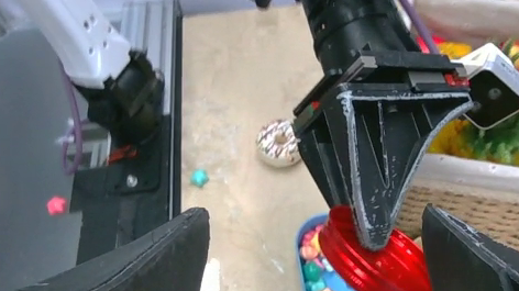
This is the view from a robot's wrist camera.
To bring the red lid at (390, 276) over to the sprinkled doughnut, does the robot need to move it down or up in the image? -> Up
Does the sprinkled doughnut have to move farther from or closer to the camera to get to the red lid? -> Closer
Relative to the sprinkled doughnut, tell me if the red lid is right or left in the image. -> Right
